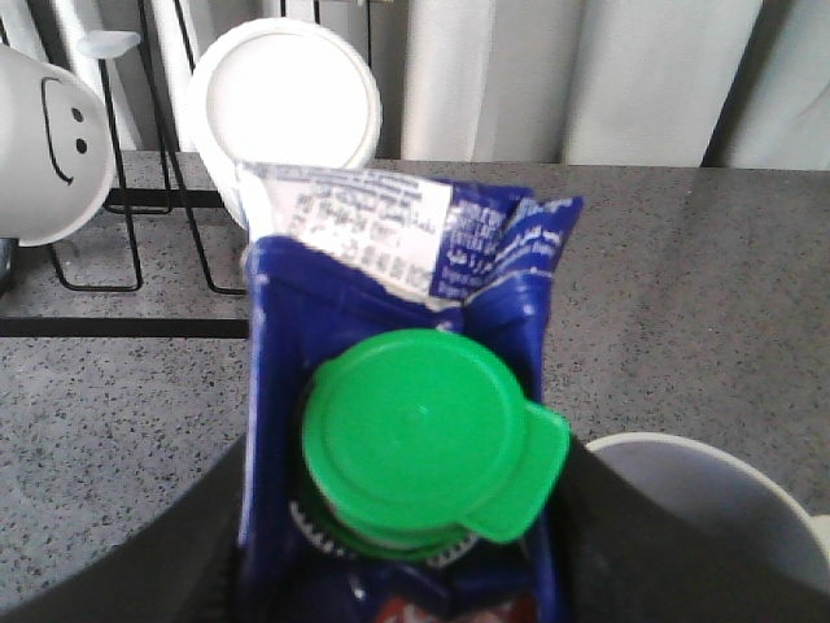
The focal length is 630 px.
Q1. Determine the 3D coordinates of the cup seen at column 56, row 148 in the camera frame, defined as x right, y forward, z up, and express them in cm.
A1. (-15.3, 27.3, 5.7)

